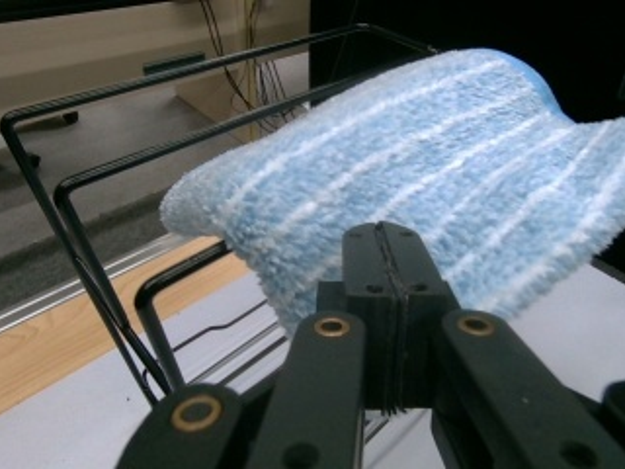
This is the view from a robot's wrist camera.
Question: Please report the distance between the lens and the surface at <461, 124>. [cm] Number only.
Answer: 15.4

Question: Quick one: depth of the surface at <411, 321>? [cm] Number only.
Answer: 7.7

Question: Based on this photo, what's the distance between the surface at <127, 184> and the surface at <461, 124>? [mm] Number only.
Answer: 1572

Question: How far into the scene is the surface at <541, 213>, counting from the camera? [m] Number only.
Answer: 0.136

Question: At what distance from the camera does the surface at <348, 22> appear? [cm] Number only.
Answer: 129.4

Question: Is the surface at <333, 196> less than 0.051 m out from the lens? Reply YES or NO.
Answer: NO

